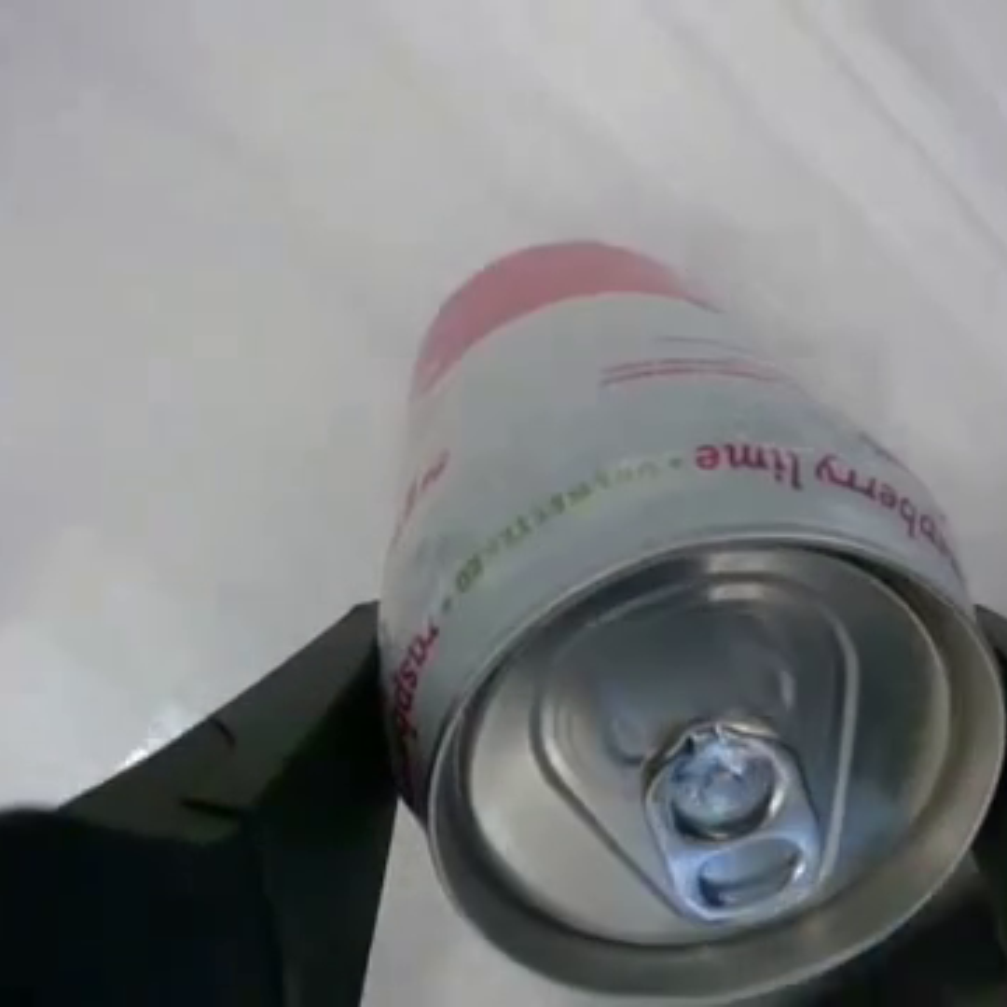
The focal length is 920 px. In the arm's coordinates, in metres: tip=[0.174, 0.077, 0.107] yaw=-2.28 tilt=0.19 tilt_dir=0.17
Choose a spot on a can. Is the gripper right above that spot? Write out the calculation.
Can: pixel (692, 681)
Spot straight below the gripper: (681, 657)
Gap right in the picture ≈ 0.002 m
Gap up in the picture ≈ 0.008 m (as if seen from straight overhead; perspective puts the point's pixel below the landing spot)
Picture right, in the arm's axes = (cos(yaw), sin(yaw)) = (cos(-2.28), sin(-2.28)) = (-0.651, -0.759)
Picture up, in the arm's axes = (-sin(yaw), cos(yaw)) = (0.759, -0.651)
Move = gap right × picture right + gap up × picture up = 0.002 × (-0.651, -0.759) + 0.008 × (0.759, -0.651) = (0.005, -0.007) m
New position = tip + move = (0.174, 0.077) + (0.005, -0.007) = (0.179, 0.070) m
Distance to move = √(0.005² + (-0.007)²) = 0.009 m
Lined up (within 0.02 m)? 0.009 < 0.02, so yes
